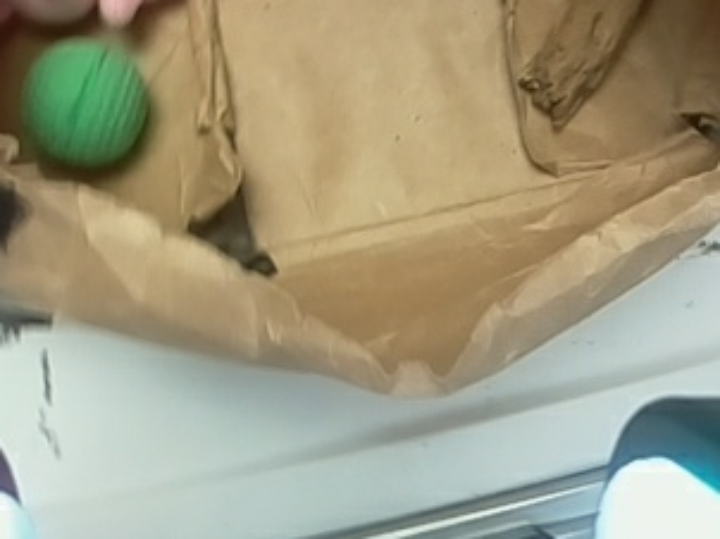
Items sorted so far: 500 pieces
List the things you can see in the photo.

A green ball, crumpled brown paper, a rough brown piece that looks like wood, and a white surface are in view.

Depth of the surface at <427, 13> from the viewer? Answer in a sentence.

The surface at <427, 13> is at a depth of 273 mm.

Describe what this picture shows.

A ridged green ball and a rough brown chunk rest in what looks like an open, crumpled brown paper bag or wrapping on a white surface, with parts of the gripper at the lower corners.

Quick one: depth of the surface at <494, 27>? Answer in a sentence.

The surface at <494, 27> lies at roughly 273 mm from the camera.

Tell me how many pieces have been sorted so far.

So far, 500 pieces have been sorted.

Estimate the distance between the camera and the surface at <118, 172>. Answer in a sentence.

The depth of the surface at <118, 172> is 266 mm.

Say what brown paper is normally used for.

Wrapping or packing things.

Tell me how far into the scene the wood chip at pixel <587, 41> sits, measured from the camera. Answer in a sentence.

The wood chip at pixel <587, 41> has a depth from the camera of 259 mm.

